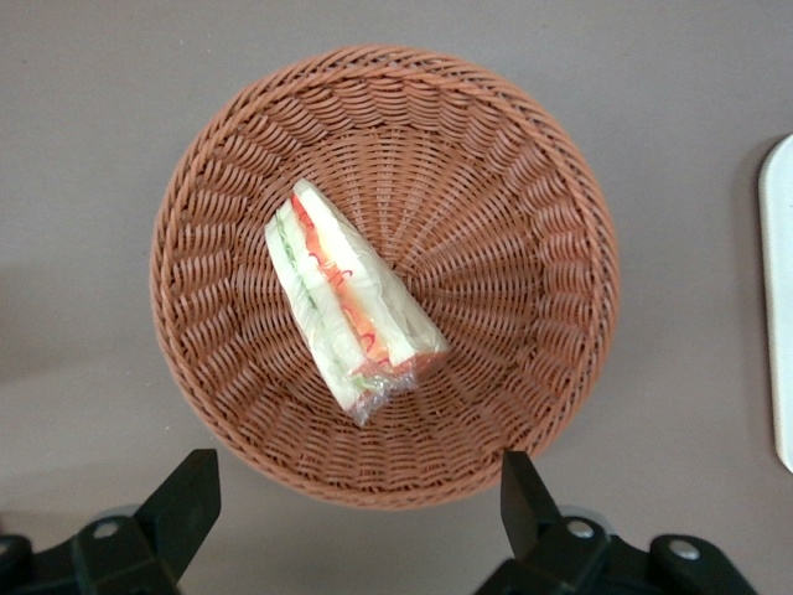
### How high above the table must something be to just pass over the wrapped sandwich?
5.2 inches

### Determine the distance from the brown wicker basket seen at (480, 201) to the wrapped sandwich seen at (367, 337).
5.6 inches

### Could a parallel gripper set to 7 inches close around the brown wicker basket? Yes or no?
No

